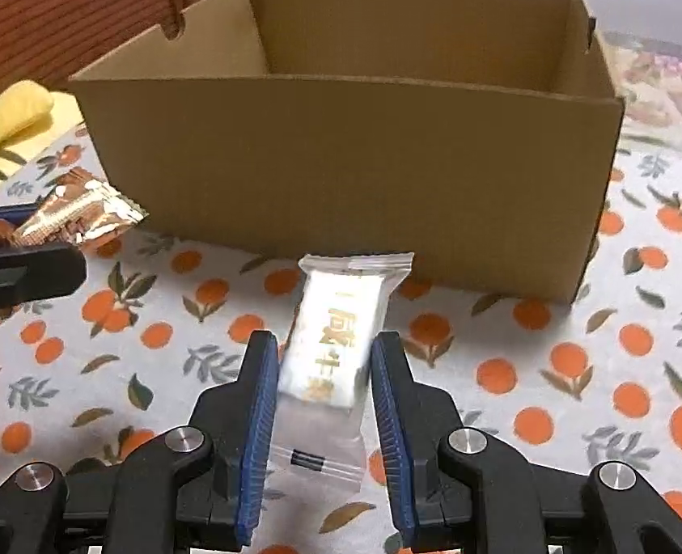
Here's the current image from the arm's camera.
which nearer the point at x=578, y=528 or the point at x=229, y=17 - The point at x=578, y=528.
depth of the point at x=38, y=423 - 22.9 centimeters.
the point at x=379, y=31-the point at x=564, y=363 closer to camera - The point at x=564, y=363.
